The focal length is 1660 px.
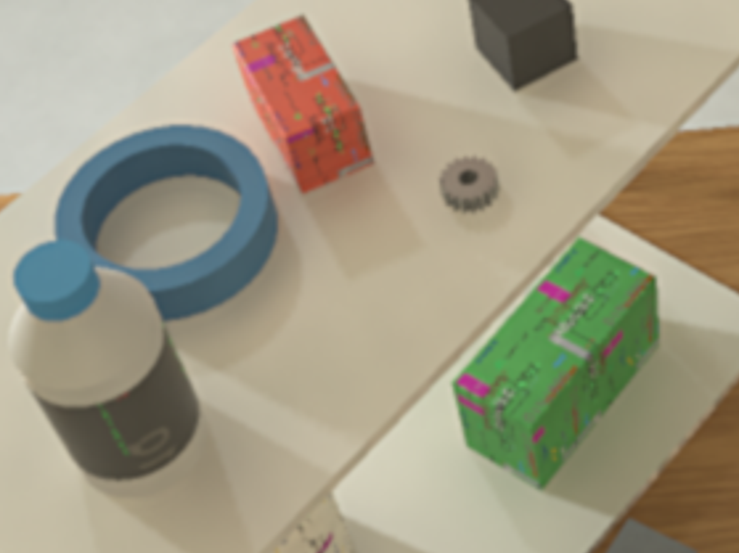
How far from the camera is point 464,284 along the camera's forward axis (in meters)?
0.777

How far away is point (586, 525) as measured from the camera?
102.6 cm

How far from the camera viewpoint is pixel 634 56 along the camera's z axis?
84.6 centimetres

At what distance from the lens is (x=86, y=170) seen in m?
0.826

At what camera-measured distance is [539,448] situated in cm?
100.9

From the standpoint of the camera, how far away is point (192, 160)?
0.834 m

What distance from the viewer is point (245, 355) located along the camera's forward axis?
2.536 ft

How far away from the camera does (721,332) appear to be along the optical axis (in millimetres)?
1095
